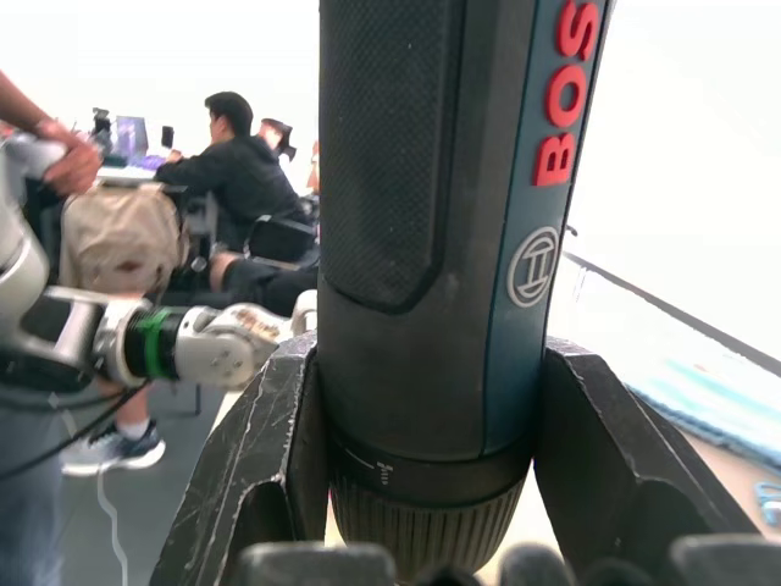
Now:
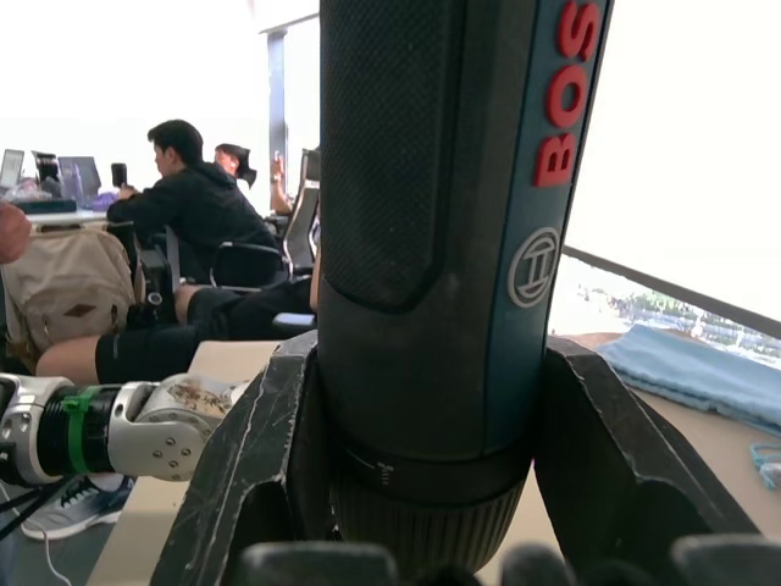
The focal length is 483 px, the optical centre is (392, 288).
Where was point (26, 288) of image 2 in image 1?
[83, 240]
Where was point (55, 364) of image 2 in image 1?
hidden
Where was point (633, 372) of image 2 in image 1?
[653, 400]
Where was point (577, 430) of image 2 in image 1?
on the gripper
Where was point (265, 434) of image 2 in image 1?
on the gripper
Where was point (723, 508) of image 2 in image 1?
on the gripper
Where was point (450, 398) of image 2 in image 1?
on the gripper
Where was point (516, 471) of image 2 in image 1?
on the gripper
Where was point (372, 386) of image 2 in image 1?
on the gripper
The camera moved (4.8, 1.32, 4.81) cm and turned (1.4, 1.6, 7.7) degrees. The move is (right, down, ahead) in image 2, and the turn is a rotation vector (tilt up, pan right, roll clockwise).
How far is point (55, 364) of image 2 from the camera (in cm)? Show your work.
In image 1: hidden, so can't triangulate
Depth ≈ 112.4 cm
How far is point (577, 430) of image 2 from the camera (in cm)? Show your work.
In image 1: it moves with the camera, so can't triangulate
Depth ≈ 6.9 cm
